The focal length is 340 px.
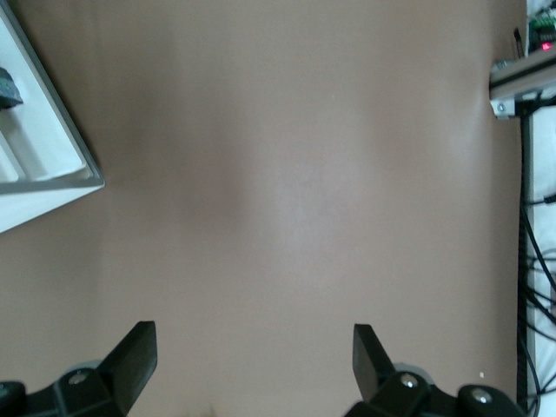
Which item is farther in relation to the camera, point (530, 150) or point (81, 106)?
point (530, 150)

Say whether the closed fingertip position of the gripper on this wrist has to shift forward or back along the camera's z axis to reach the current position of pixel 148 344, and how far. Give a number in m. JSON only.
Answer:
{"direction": "back", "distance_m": 0.021}

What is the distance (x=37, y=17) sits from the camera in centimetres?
43.8

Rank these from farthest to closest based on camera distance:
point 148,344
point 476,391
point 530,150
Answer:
point 530,150 > point 148,344 > point 476,391

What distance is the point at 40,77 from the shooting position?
0.422 m

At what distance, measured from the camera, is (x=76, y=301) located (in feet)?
1.581

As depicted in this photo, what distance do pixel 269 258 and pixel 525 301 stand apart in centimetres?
40.0

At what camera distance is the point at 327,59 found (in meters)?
0.462

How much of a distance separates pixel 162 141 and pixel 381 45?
0.332 meters

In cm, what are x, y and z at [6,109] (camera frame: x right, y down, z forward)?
(-34.2, -12.5, 41.7)

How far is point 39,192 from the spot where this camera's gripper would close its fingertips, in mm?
276

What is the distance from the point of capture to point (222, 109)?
1.518 ft

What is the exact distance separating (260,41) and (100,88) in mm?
226

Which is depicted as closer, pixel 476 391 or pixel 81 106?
pixel 476 391

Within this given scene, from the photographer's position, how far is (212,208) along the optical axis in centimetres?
47.7

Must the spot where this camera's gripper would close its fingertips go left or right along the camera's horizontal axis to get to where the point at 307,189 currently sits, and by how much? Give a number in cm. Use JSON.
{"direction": "right", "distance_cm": 4.9}

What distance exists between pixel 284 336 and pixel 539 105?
0.503 metres

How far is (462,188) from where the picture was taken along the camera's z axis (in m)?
0.491

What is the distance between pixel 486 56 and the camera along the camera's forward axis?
0.472 metres

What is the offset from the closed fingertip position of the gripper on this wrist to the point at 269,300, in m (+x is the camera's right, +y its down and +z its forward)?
(-0.005, 0.073, 0.332)

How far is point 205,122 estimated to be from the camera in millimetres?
463

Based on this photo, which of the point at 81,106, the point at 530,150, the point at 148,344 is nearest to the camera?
the point at 148,344

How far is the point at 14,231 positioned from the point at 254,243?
13.23 inches

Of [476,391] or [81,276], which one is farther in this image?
[81,276]

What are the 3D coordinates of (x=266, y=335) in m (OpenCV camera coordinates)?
(-0.021, 0.188, 0.501)

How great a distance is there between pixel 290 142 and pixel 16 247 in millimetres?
413

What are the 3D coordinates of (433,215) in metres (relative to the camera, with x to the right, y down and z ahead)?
(0.226, 0.009, 0.493)
